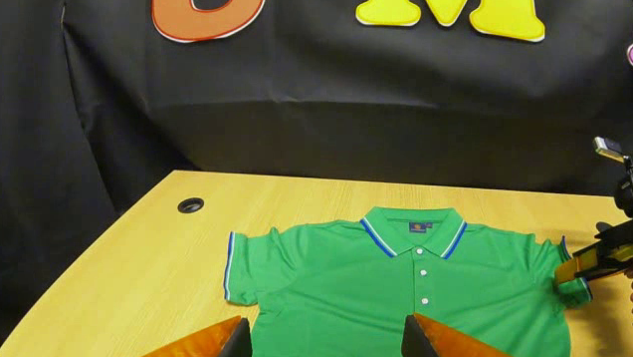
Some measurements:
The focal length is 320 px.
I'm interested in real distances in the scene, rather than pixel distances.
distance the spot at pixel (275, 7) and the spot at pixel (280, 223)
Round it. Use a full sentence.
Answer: A straight line from the spot at pixel (275, 7) to the spot at pixel (280, 223) would be 43 centimetres long.
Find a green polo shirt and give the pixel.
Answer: (336, 350)
